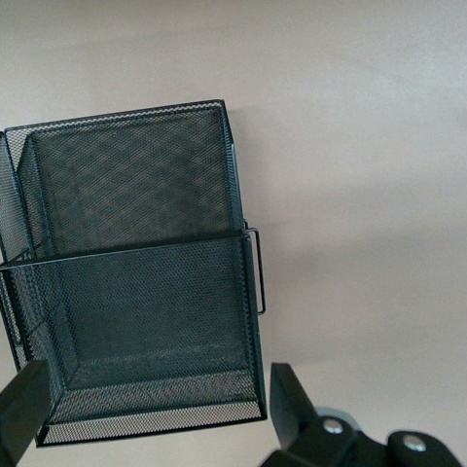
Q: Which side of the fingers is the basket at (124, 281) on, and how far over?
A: 73 mm left
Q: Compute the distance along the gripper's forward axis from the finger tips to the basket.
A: about 348 mm
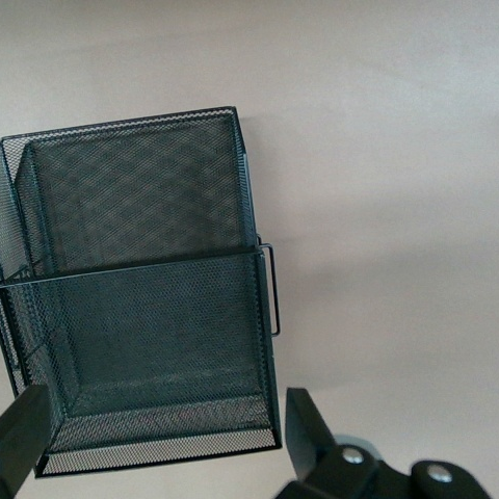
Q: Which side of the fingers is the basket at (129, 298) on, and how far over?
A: 73 mm left
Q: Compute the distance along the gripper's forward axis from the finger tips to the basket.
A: about 348 mm
